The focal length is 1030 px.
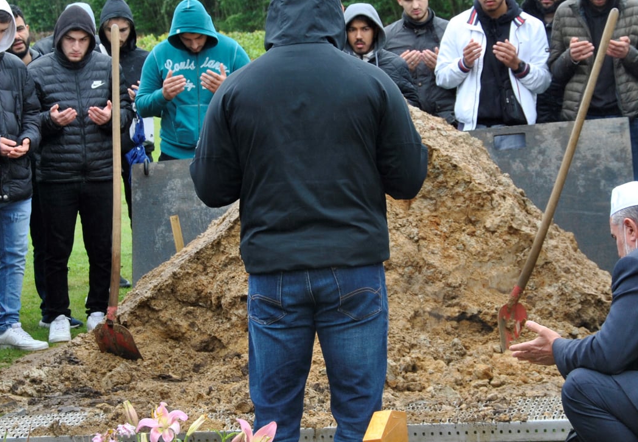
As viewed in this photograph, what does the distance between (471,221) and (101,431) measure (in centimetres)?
278

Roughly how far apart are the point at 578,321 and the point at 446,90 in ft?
9.20

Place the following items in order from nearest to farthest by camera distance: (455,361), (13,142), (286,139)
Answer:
(286,139), (455,361), (13,142)

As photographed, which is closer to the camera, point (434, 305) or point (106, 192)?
point (434, 305)

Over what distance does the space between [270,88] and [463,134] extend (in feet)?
12.2

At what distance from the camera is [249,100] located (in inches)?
142

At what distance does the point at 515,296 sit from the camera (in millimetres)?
5810

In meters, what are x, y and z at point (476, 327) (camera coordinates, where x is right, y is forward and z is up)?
(0.91, 6.06, -0.61)

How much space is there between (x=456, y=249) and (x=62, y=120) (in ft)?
10.3

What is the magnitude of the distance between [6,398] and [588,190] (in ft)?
14.6

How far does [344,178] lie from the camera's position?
11.8 feet

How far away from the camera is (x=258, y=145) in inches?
143

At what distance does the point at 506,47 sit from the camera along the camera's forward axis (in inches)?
299

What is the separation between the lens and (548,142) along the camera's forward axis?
774cm

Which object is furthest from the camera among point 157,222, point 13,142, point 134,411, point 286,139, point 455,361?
point 157,222

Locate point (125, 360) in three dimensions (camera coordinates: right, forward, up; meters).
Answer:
(-1.16, 6.26, -0.84)

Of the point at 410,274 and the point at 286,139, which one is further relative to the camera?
the point at 410,274

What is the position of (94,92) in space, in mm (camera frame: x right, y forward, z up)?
(-1716, 7835, 979)

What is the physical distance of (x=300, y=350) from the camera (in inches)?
147

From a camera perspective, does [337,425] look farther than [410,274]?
No

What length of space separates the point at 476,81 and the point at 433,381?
3.30 meters

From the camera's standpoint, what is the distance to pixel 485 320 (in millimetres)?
6067

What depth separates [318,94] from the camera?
3.58 meters
